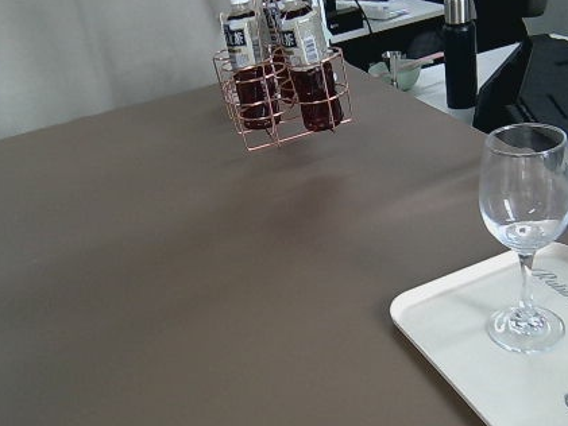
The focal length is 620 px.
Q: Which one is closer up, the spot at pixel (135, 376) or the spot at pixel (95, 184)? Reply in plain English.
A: The spot at pixel (135, 376).
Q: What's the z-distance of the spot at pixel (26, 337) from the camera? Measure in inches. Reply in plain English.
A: Maybe 29.3 inches.
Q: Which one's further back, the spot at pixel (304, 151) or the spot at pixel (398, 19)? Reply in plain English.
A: The spot at pixel (398, 19) sits farther back.
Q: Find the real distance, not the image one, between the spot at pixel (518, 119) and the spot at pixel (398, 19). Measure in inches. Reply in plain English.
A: Best guess: 58.1 inches.
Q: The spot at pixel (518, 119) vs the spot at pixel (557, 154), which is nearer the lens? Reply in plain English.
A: The spot at pixel (557, 154), it seems.
